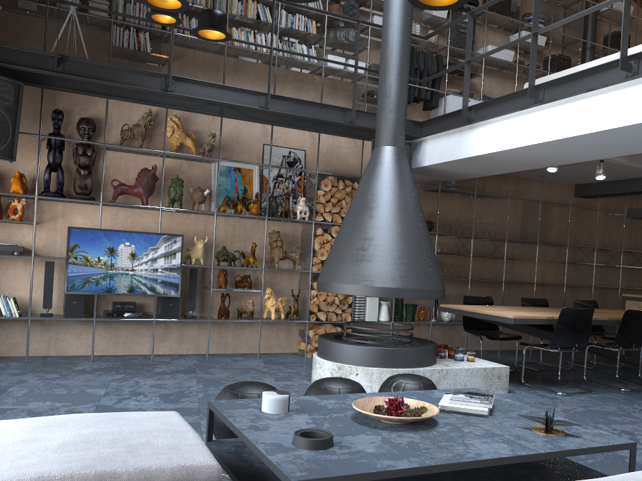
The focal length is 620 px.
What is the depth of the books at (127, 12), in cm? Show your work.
Edge pixels: (127, 2), (127, 22)
True span ~ 19.4 cm
Apparent span = 22 - 2 = 20 px
Depth = focal length * true span / apparent span = 620 * 19.4 / 20 = 601.4 cm
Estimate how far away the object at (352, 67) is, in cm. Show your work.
Edge pixels: (345, 62), (365, 67)
True span ~ 25.1 cm
Apparent span = sqrt((365 - 345)**2 + (67 - 62)**2) = 21 px
Depth = focal length * true span / apparent span = 620 * 25.1 / 21 = 741.0 cm
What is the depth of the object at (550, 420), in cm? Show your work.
Edge pixels: (519, 415), (579, 424)
True span ~ 27.3 cm
Apparent span = sqrt((579 - 519)**2 + (424 - 415)**2) = 61 px
Depth = focal length * true span / apparent span = 620 * 27.3 / 61 = 277.5 cm
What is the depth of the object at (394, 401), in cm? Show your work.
Edge pixels: (397, 380), (399, 416)
True span ~ 16.2 cm
Apparent span = sqrt((399 - 397)**2 + (416 - 380)**2) = 36 px
Depth = focal length * true span / apparent span = 620 * 16.2 / 36 = 279.0 cm
